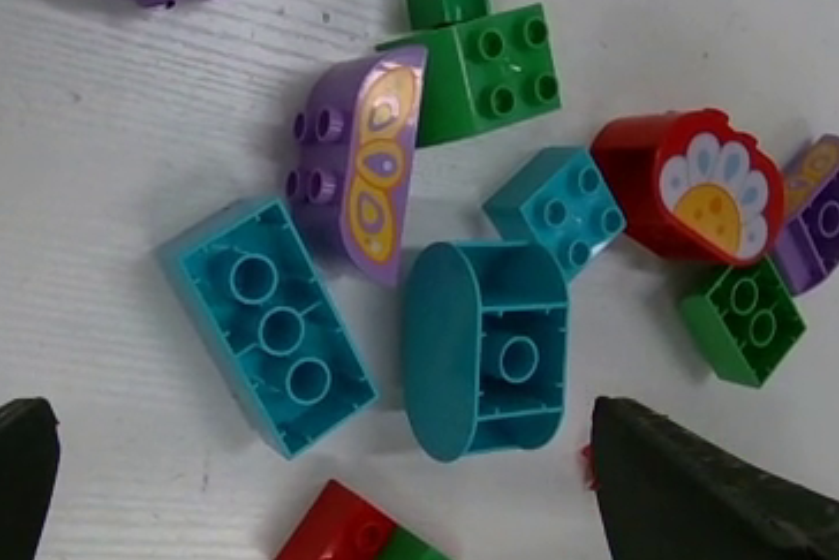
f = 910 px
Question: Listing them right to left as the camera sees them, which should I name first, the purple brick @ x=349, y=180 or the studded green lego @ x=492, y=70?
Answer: The studded green lego.

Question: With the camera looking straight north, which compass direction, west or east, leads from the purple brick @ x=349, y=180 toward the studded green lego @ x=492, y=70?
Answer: East.

